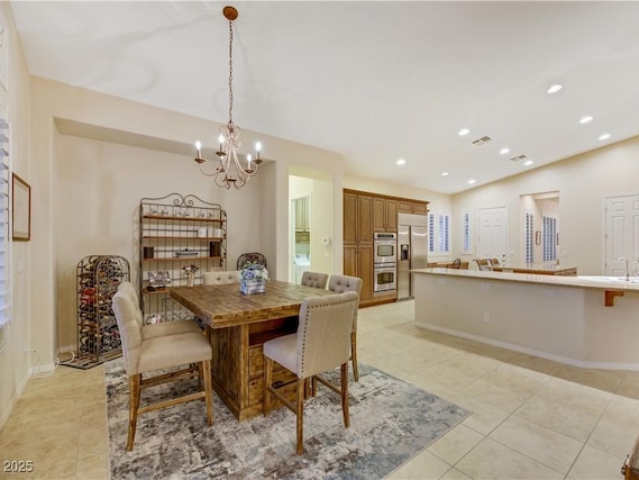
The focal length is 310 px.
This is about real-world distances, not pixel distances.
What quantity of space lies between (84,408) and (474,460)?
291cm

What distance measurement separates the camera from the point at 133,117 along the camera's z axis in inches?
143

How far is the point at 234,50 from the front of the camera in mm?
3048

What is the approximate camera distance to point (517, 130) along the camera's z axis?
5177mm

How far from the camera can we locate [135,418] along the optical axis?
202 centimetres

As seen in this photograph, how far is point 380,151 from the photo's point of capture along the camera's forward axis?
5.67m

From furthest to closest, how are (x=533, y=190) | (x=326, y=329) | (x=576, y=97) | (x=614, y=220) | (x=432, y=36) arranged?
(x=533, y=190)
(x=614, y=220)
(x=576, y=97)
(x=432, y=36)
(x=326, y=329)

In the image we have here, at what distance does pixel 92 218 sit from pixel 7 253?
176 cm

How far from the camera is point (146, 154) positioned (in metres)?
4.24

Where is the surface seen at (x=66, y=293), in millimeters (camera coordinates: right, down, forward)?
(-3036, 647, 3789)

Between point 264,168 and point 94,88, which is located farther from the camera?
point 264,168

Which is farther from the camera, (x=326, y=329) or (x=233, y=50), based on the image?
(x=233, y=50)

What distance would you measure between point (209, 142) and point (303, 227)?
315cm

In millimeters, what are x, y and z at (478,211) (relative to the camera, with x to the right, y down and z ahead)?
(4558, -806, 8563)

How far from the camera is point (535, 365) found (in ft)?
10.6

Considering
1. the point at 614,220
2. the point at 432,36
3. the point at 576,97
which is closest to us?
the point at 432,36

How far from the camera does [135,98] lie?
3.59 m

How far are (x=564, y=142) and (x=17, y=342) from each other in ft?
27.8

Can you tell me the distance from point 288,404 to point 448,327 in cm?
312

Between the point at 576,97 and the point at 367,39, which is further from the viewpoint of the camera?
the point at 576,97

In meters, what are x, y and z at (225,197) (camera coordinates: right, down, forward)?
(-1.47, -0.67, 4.86)

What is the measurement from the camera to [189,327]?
2.78m

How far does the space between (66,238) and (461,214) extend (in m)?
9.06
